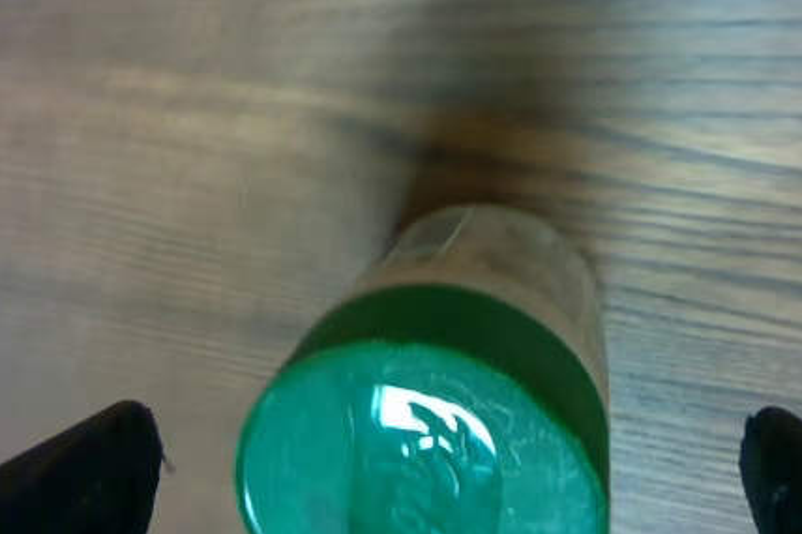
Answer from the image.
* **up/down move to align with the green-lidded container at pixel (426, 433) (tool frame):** up 0.1in
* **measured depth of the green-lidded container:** 3.6in
